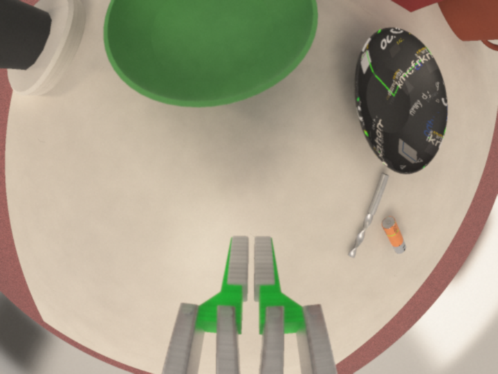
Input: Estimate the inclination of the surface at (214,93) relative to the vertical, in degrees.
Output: 34 degrees
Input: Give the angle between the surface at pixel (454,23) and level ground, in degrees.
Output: 86 degrees
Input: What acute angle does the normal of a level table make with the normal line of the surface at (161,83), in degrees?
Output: 56 degrees
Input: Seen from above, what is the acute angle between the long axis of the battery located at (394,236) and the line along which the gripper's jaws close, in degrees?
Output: 46 degrees
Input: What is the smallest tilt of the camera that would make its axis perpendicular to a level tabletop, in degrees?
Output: 20 degrees
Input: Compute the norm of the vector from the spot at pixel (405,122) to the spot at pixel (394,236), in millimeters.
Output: 102 mm
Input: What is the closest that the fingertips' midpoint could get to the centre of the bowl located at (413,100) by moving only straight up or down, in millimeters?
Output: 145 mm
